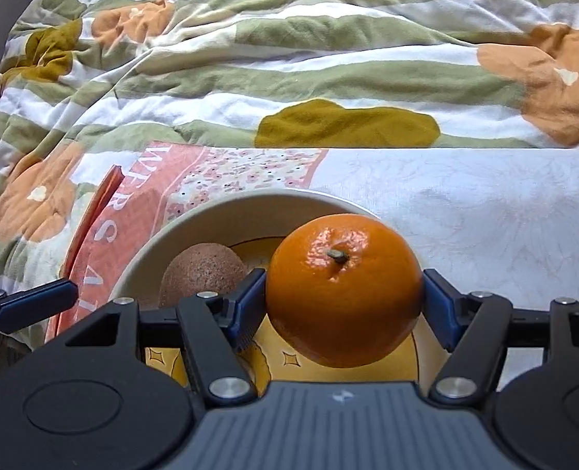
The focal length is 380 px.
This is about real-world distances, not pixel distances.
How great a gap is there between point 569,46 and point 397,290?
625 millimetres

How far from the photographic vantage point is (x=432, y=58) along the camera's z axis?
1.636ft

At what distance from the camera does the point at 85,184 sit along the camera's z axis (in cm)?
63.6

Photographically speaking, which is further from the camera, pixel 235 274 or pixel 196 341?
pixel 235 274

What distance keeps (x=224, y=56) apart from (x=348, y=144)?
0.329 meters

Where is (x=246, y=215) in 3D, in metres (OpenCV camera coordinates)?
(-0.026, -0.011, 0.227)

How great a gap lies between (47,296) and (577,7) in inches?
32.21

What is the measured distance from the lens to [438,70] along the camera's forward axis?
0.485m

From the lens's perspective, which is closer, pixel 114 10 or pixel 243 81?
pixel 243 81

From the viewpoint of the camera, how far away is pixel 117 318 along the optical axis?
90 millimetres

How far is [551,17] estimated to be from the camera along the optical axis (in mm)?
472

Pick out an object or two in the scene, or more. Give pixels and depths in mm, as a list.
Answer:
- white sheet (543, 218): 200 mm
- orange (344, 286): 116 mm

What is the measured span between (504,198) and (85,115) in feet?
2.674

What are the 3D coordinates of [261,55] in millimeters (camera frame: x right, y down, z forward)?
(-57, -317, 633)

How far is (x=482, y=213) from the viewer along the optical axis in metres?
0.214

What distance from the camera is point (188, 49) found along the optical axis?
0.672 metres

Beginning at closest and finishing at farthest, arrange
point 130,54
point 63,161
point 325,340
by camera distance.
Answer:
point 325,340
point 63,161
point 130,54

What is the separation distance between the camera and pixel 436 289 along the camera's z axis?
4.44 inches
